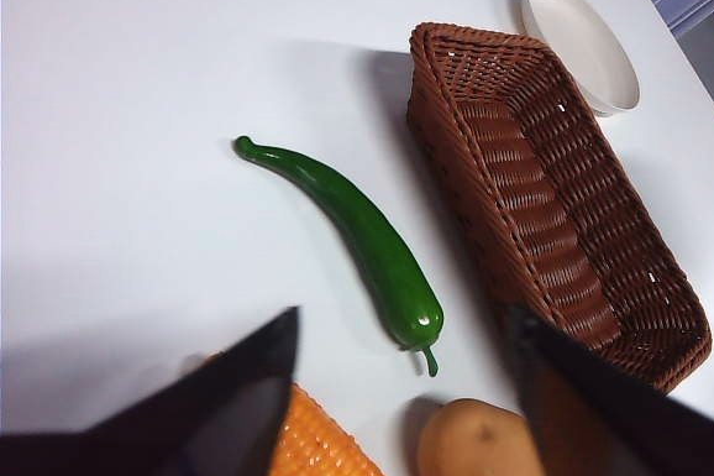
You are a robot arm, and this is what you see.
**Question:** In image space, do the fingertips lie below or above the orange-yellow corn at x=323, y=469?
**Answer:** above

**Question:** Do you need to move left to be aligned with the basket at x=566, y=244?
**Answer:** no

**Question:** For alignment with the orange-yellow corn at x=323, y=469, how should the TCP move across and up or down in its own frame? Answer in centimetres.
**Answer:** left: 3.4 cm, down: 10.6 cm

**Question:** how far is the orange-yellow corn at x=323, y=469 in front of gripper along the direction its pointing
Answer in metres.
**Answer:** around 0.072 m

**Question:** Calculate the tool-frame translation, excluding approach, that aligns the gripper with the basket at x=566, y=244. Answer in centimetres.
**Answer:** right: 13.4 cm, down: 11.9 cm

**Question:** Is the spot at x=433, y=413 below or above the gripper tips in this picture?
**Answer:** below

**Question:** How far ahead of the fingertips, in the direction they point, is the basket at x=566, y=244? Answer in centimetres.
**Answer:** around 32.5 cm

